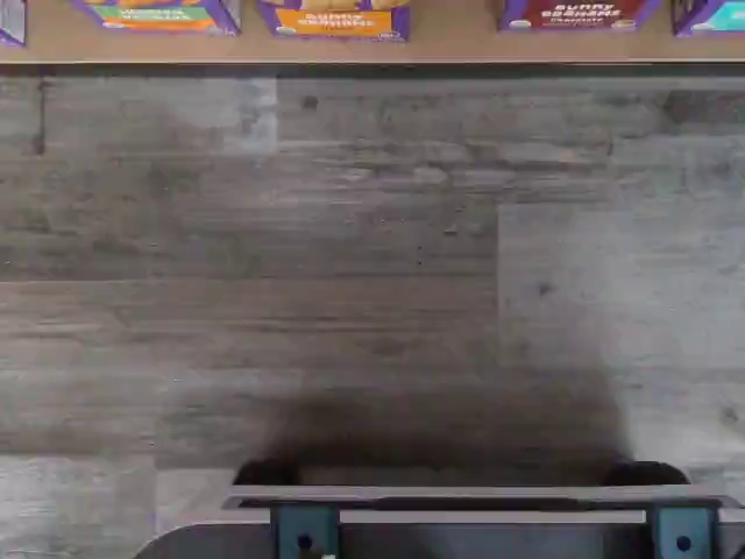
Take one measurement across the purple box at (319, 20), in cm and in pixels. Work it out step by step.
True size ≈ 13.7 cm
Endpoints: (265, 20), (410, 20)
Apparent size = 410 - 265 = 145 px
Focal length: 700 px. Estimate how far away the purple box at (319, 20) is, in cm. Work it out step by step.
Depth = focal length * true size / apparent size = 700 * 13.7 / 145 = 66.1 cm
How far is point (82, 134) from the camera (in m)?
0.800
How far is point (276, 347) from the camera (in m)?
0.795
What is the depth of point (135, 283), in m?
0.799
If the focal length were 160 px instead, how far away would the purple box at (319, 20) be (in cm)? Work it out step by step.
Depth = focal length * true size / apparent size = 160 * 13.7 / 145 = 15.1 cm
